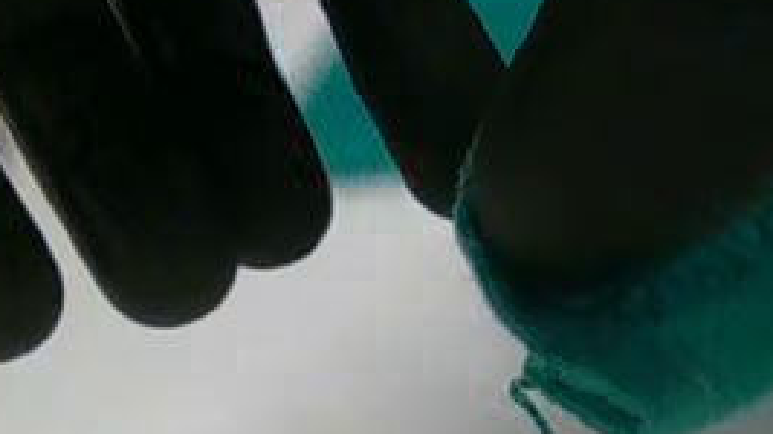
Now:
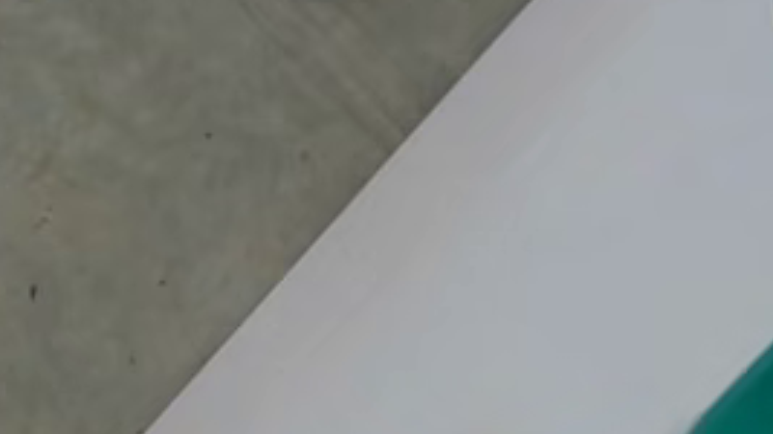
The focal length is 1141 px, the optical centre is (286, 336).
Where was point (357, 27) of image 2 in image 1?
out of view
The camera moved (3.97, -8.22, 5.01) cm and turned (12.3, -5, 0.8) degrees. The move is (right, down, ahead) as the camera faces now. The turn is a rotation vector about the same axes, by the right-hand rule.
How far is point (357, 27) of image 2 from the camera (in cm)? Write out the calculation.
Match in image 1: out of view, so can't triangulate
Estimated depth ≈ 65.9 cm
